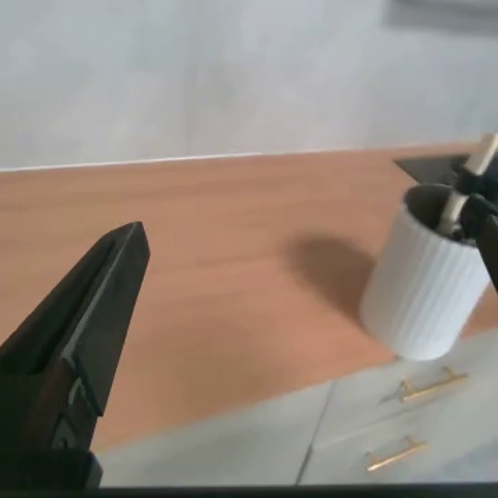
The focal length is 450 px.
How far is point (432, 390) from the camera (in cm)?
76.8
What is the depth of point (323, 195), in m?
0.926
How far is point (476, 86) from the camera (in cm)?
118.6
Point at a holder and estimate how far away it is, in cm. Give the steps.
Position in the image: (422, 282)
Edges: (381, 253), (480, 296)
Apparent size = √((480 - 381)² + (296 - 253)²) = 108 px
True size ≈ 13.5 cm
Distance = focal length × true size / apparent size = 450 × 13.5 / 108 = 56.2 cm
